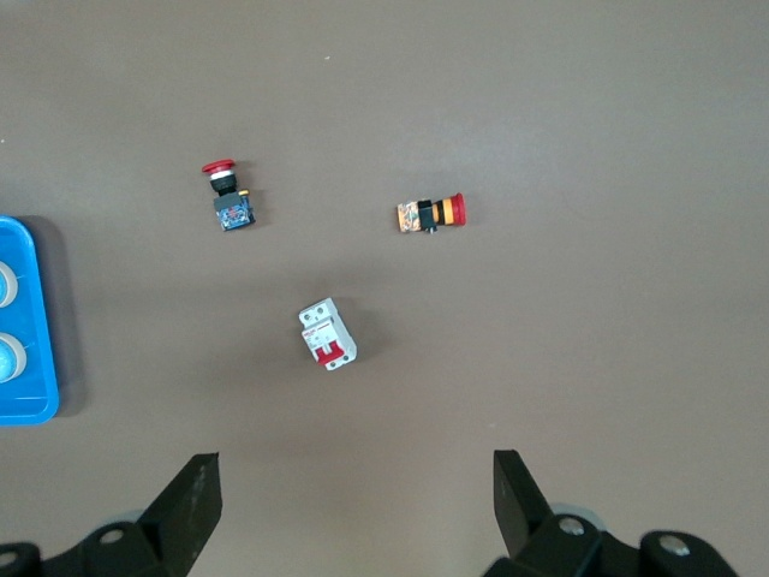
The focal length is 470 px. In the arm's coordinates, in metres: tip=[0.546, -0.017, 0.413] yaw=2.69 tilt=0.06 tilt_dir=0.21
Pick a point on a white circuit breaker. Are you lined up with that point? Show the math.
White circuit breaker: pixel (329, 341)
Spot straight below the gripper: (391, 286)
Error right in the picture ≈ -0.068 m
Error up in the picture ≈ -0.053 m
Picture right, in the arm's axes = (cos(yaw), sin(yaw)) = (cos(2.69), sin(2.69)) = (-0.900, 0.436)
Picture up, in the arm's axes = (-sin(yaw), cos(yaw)) = (-0.436, -0.900)
Move = error right × picture right + error up × picture up = -0.068 × (-0.900, 0.436) + (-0.053) × (-0.436, -0.900) = (0.084, 0.018) m
Goal = tip + move = (0.546, -0.017) + (0.084, 0.018) = (0.630, 0.001) m
Length of the move = √(0.084² + 0.018²) = 0.086 m
Lined up (within 0.02 m)? 0.086 ≥ 0.02, so no
